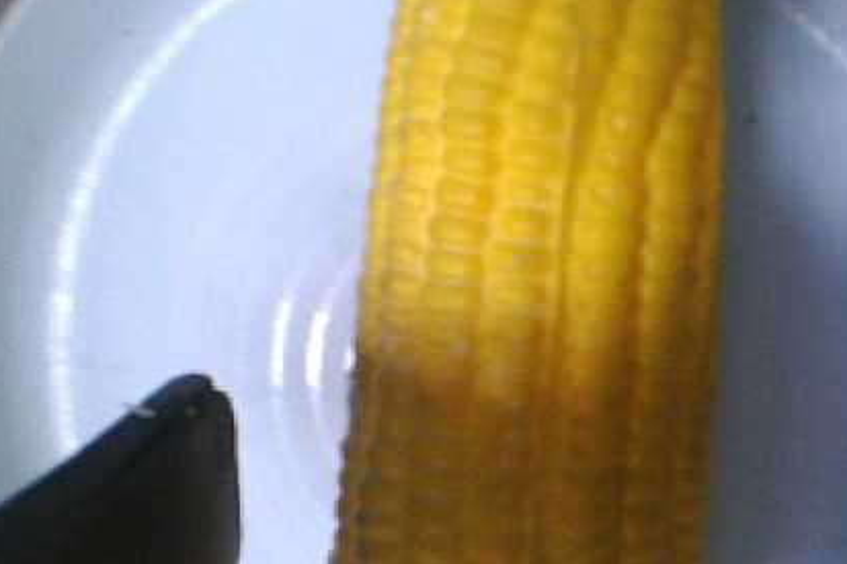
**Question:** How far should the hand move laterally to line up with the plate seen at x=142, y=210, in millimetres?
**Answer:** For the plate seen at x=142, y=210: 72mm to the left.

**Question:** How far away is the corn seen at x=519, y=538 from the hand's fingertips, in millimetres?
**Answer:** 12mm in a straight line.

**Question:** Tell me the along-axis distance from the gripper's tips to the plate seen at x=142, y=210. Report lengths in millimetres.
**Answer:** 63mm more.

